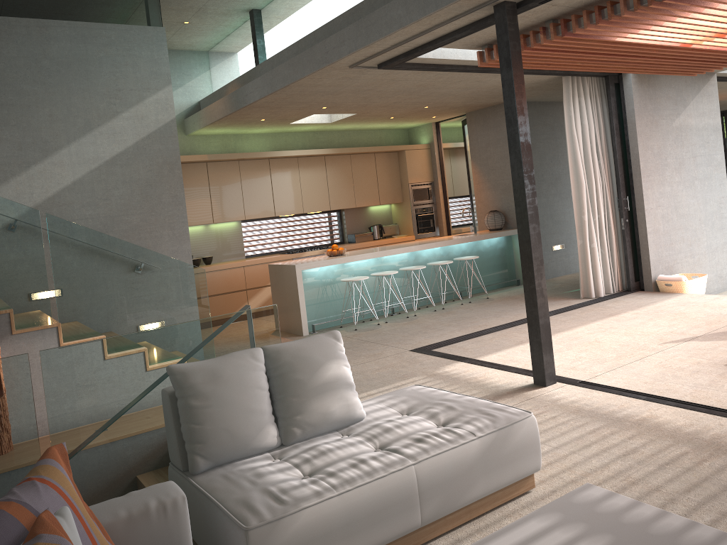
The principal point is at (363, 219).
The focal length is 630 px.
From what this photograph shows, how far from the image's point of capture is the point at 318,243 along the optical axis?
36.9 ft

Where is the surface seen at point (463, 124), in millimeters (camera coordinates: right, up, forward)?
(1879, 1784, 11733)

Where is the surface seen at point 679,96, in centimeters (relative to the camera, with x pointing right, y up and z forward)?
(448, 174, 889)

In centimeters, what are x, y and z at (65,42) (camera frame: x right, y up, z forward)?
(-308, 184, 649)

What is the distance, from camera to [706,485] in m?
3.03

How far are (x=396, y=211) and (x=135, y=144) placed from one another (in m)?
5.94

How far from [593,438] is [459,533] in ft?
4.22

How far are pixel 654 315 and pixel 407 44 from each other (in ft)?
13.2

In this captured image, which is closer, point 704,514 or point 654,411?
point 704,514

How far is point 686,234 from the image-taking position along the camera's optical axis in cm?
882

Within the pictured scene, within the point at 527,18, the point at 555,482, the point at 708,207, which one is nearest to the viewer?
the point at 555,482

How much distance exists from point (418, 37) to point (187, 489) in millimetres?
4112

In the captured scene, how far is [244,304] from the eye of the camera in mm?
9603

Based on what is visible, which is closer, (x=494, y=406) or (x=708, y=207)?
(x=494, y=406)

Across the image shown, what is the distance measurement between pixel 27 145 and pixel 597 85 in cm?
701

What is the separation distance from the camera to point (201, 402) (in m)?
2.90

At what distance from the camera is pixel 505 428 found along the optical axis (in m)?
3.03

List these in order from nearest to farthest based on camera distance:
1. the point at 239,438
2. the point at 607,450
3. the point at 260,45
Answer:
1. the point at 239,438
2. the point at 607,450
3. the point at 260,45

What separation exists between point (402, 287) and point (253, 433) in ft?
19.9

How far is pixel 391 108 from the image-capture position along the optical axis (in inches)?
372

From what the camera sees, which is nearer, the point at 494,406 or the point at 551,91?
the point at 494,406

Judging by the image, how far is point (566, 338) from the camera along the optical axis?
248 inches

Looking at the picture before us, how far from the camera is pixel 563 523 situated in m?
2.37
